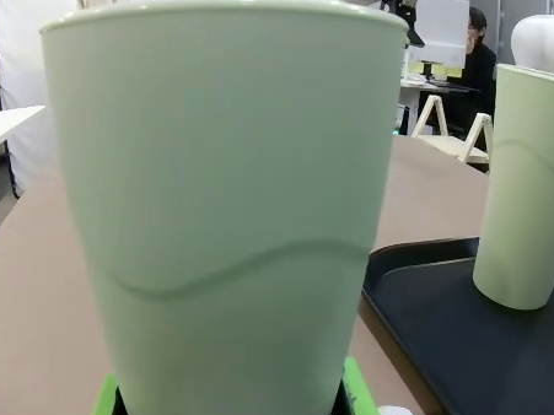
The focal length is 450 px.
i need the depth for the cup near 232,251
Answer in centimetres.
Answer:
It's 6.8cm away.
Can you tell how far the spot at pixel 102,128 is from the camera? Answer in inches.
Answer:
It's roughly 2.4in from the lens.
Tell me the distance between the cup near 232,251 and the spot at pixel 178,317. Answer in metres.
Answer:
Close to 0.017m.
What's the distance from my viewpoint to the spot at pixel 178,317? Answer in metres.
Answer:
0.074m, roughly.
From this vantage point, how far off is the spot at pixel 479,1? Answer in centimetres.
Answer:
I'd say 340.4cm.
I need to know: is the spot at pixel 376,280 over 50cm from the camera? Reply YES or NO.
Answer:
NO
